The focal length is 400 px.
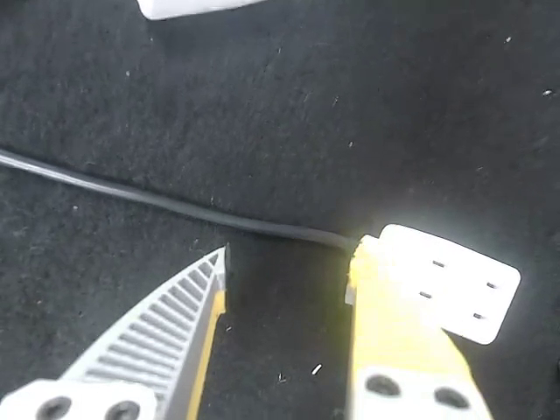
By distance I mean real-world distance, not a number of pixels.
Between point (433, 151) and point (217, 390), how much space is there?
0.127 m

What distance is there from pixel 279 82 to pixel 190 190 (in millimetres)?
53

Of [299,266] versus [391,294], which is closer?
[391,294]

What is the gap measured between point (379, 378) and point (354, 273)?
0.129ft

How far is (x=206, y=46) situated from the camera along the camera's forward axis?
14.6 centimetres

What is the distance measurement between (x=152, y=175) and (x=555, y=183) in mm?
169

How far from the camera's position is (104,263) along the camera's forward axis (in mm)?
142

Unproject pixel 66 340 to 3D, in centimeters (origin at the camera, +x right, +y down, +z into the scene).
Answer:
(-7.1, 4.8, 14.0)

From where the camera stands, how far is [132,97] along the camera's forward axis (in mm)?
142

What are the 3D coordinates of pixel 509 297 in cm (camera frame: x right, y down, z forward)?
(8.6, 3.3, 14.3)

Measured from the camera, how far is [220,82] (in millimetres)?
147

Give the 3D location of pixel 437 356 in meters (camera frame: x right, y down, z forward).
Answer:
(0.034, 0.031, 0.081)

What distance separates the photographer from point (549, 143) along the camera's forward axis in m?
0.173

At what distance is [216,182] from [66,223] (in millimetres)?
54

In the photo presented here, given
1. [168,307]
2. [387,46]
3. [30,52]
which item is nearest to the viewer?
[168,307]

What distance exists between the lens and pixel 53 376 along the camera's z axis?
0.459 feet

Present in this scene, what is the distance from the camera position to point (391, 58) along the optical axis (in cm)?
15.9

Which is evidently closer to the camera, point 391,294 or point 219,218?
point 391,294

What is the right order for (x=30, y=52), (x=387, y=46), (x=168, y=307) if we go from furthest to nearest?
(x=387, y=46), (x=30, y=52), (x=168, y=307)

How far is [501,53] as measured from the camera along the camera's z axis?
0.551ft

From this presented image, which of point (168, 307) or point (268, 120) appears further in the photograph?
point (268, 120)

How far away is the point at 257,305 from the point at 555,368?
5.45 inches

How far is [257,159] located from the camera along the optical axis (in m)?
0.150
